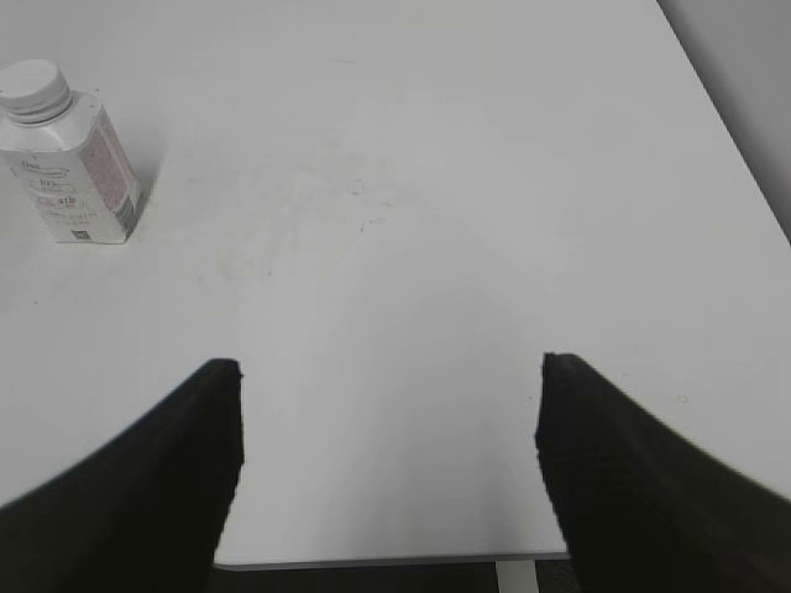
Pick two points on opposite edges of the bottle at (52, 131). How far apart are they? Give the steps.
Actual span: about 13.0 cm
Opposite edges: (20, 62), (104, 244)
Span in the image = sqrt((104 - 20)^2 + (244 - 62)^2) = 200 px
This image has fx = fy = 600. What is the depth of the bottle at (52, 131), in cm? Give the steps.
Distance from the camera = focal length * actual span / span in the image = 600 * 13.0 / 200 = 39.0 cm
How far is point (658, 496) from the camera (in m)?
0.074
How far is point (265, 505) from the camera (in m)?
0.334
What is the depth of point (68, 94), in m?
0.378
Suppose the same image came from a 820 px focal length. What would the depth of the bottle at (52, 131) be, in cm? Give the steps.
Distance from the camera = focal length * actual span / span in the image = 820 * 13.0 / 200 = 53.3 cm
